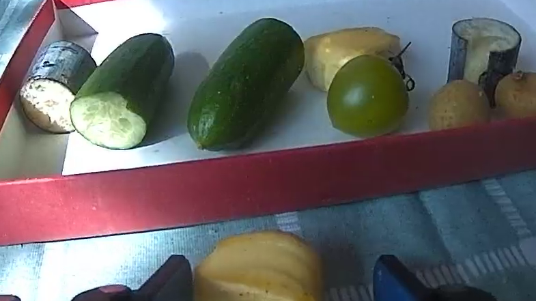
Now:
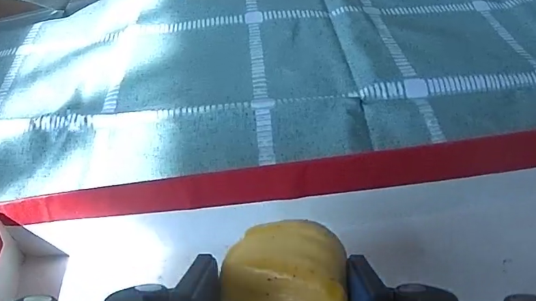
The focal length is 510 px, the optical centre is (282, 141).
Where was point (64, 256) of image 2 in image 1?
[94, 34]
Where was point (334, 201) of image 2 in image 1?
out of view
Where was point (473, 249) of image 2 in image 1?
[367, 11]
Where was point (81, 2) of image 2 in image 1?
out of view
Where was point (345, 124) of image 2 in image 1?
out of view
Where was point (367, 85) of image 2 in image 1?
out of view
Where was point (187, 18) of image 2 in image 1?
out of view
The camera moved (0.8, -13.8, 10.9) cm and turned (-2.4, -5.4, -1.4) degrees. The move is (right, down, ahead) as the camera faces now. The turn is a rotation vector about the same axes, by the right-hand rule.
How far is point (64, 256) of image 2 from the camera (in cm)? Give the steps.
In image 1: (94, 34)
Lens distortion: too large to triangulate
Estimated depth ≈ 20.7 cm
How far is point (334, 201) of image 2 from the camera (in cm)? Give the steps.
In image 1: out of view, so can't triangulate
Estimated depth ≈ 20.7 cm
